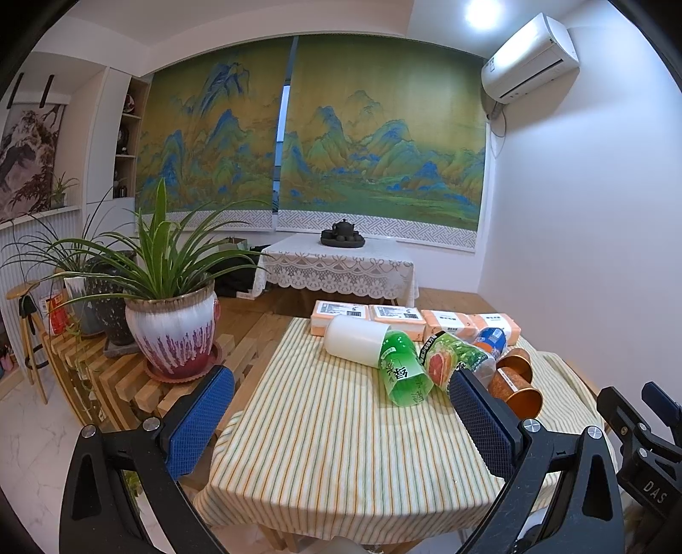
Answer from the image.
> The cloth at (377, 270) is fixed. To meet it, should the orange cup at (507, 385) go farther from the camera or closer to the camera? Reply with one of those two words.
farther
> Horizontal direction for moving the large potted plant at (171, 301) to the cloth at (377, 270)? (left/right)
right
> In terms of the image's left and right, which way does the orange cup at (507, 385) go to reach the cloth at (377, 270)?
left
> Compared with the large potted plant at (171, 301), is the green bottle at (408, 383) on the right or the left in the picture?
right
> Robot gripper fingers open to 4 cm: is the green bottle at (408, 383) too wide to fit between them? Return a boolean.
true
